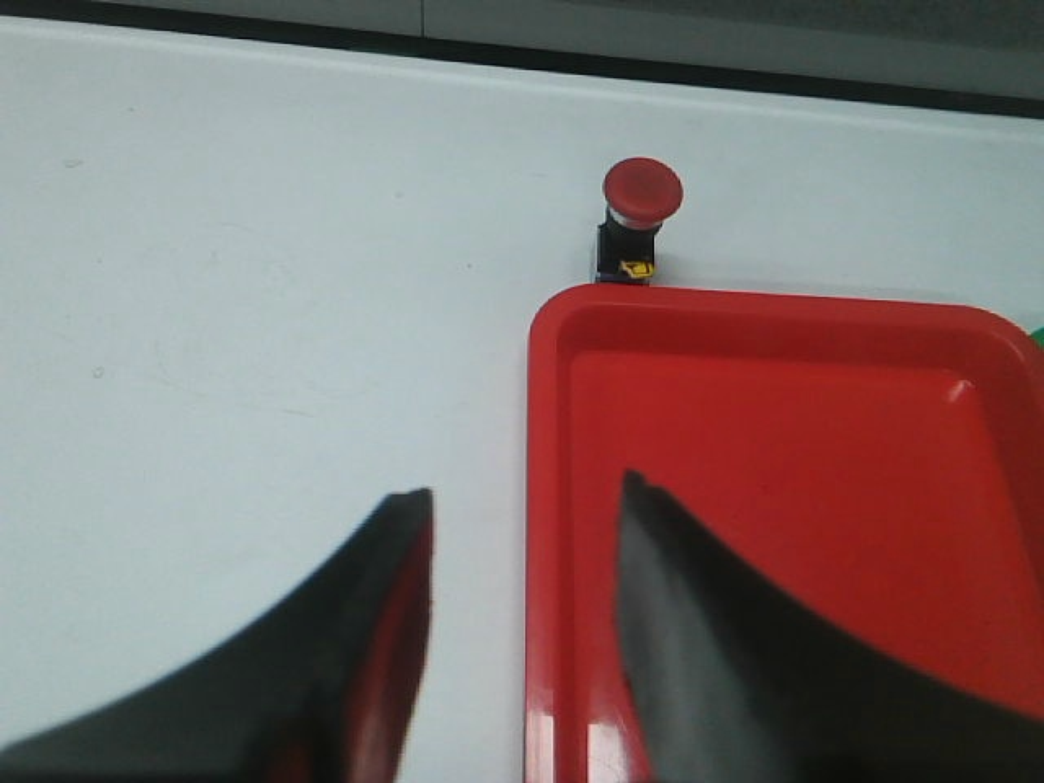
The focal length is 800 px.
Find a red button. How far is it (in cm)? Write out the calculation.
Location: (643, 188)
Edge pixels: (616, 165), (667, 215)
Apparent size = √((667 − 616)² + (215 − 165)²) = 71 px
Real size ≈ 3.6 cm
Depth = focal length × real size ÷ apparent size = 800 × 3.6 ÷ 71 = 40.6 cm
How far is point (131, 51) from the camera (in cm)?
49.9
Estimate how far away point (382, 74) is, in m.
0.513
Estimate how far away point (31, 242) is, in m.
0.424
